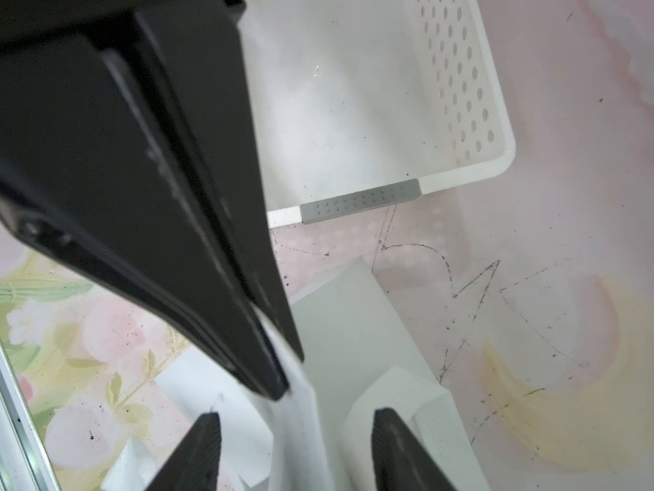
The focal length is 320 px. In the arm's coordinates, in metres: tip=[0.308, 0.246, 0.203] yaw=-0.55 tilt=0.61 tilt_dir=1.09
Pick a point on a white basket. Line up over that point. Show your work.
White basket: pixel (378, 105)
Spot straight below the gripper: (305, 339)
Offset right in the image ≈ 0.069 m
Offset up in the image ≈ 0.204 m
Image right, in the arm's axes = (cos(yaw), sin(yaw)) = (cos(-0.55), sin(-0.55)) = (0.853, -0.523)
Image up, in the arm's axes = (-sin(yaw), cos(yaw)) = (0.523, 0.853)
Move = offset right * image right + offset up * image up = 0.069 * (0.853, -0.523) + 0.204 * (0.523, 0.853) = (0.166, 0.138) m
New position = tip + move = (0.308, 0.246) + (0.166, 0.138) = (0.474, 0.384) m
Length of the move = sqrt(0.166^2 + 0.138^2) = 0.216 m
Lined up before moving (within 0.02 m)? 0.216 >= 0.02, so no
